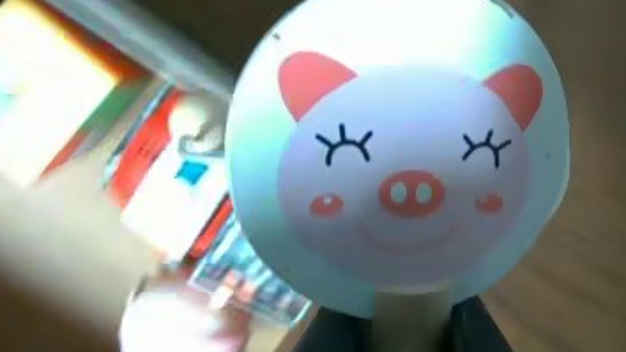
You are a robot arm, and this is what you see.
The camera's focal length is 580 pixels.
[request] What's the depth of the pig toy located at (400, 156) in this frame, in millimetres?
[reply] Estimated at 75 millimetres.
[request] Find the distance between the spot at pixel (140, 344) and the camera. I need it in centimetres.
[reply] The depth is 27.0 centimetres.
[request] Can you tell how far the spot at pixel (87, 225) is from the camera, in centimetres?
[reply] The depth is 29.3 centimetres.
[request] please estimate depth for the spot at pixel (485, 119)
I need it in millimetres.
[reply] Roughly 73 millimetres from the viewpoint.
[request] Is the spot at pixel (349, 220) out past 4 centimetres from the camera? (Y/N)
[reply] Y
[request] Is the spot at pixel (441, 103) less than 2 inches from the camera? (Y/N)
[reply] N
